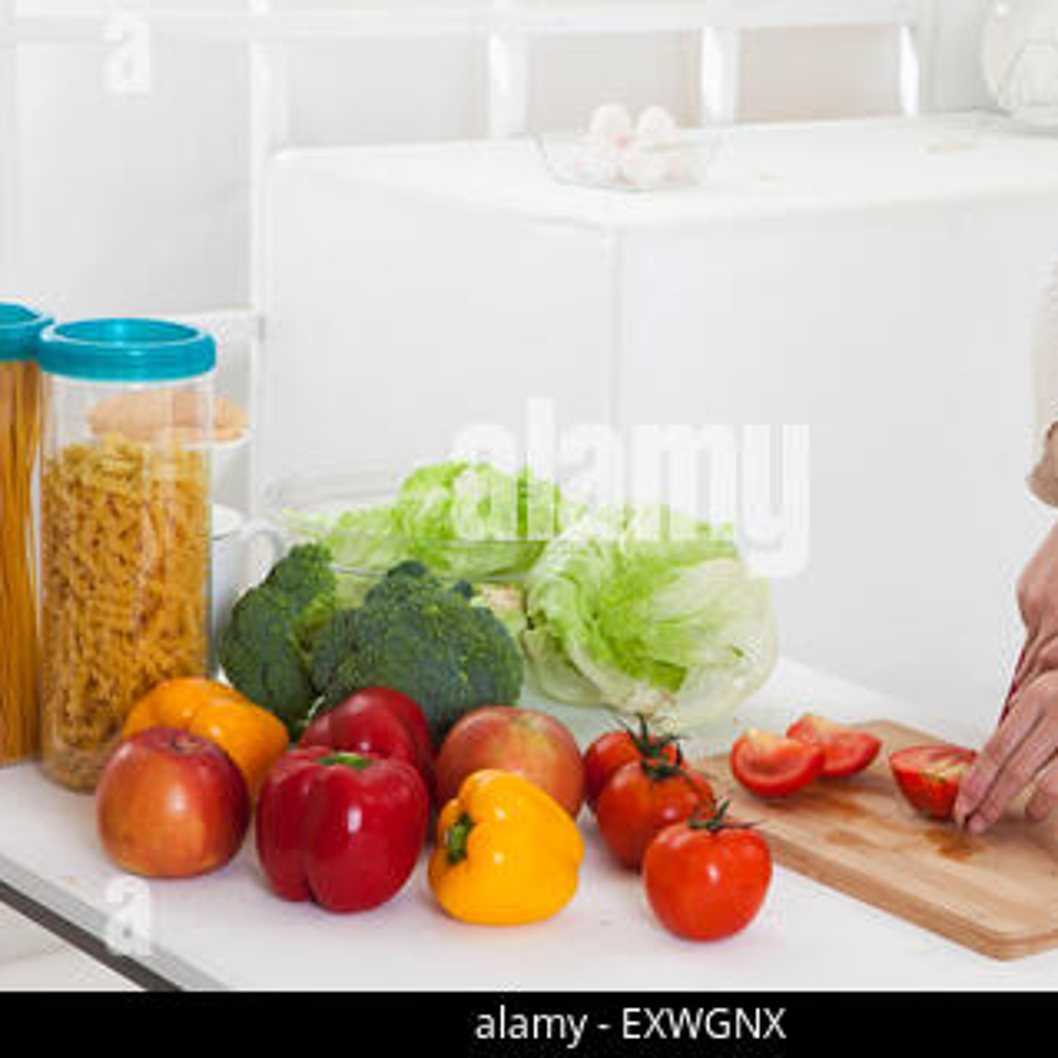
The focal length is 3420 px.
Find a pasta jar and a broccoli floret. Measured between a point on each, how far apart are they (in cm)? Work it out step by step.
Pasta jar: pixel (121, 529), depth ≈ 193.2 cm
Broccoli floret: pixel (419, 648), depth ≈ 198.4 cm
Difference across the image ≈ 17.9 cm
Depth difference = 198.4 − 193.2 = 5.2 cm
Total distance = √(difference across the image² + depth difference²) = √(17.9² + 5.2²) = 18.6 cm
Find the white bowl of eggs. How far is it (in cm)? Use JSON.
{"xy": [628, 150], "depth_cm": 315.9}
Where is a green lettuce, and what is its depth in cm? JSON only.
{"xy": [449, 525], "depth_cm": 221.2}
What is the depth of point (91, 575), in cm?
193.4
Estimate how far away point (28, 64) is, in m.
3.02
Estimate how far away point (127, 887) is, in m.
1.86
